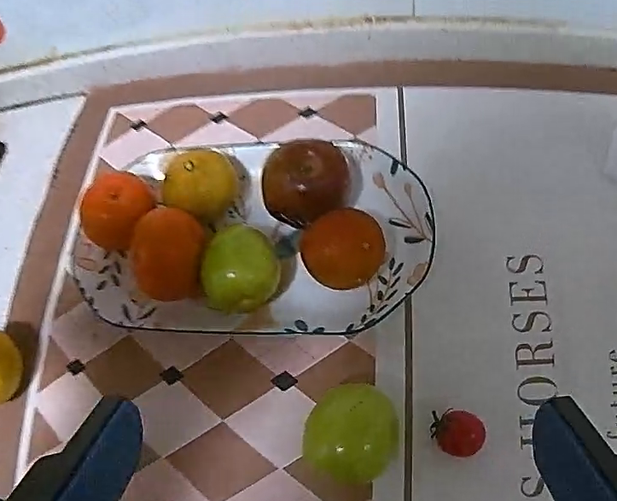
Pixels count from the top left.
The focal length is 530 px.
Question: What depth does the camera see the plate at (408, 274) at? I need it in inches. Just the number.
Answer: 14.0

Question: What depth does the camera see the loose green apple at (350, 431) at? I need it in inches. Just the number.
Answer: 11.1

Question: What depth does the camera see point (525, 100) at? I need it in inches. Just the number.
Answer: 17.5

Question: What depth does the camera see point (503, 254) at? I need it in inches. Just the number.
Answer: 14.7

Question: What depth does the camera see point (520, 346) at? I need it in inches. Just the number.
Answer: 13.4

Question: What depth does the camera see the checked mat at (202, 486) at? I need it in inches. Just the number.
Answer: 12.8

